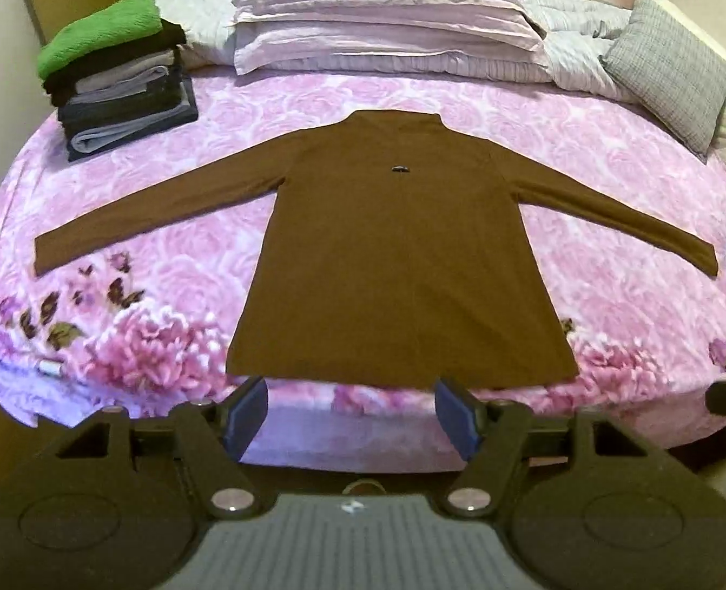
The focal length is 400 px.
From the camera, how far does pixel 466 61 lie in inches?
31.41

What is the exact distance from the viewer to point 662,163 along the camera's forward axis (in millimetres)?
745

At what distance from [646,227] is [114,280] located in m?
0.913

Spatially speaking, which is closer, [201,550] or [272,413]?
[201,550]

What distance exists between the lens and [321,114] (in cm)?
76.4

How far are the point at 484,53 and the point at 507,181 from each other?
0.374 meters

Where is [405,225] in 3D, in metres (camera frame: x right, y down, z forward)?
(0.062, -0.101, 0.584)

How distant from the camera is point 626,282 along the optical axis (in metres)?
0.562

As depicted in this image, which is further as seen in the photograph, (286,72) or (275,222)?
(286,72)

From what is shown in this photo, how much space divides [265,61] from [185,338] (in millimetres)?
674

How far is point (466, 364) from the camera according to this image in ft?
1.543

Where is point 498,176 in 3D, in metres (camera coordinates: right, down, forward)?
(0.239, -0.209, 0.665)

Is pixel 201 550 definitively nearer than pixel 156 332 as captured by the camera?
Yes

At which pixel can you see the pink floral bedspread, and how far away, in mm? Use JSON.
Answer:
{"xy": [607, 289], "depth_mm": 553}

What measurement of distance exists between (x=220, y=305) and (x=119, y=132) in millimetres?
507

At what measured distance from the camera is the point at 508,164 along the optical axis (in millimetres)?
687

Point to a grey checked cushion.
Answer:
[672, 72]

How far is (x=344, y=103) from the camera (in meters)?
0.786

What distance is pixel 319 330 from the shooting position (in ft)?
1.576
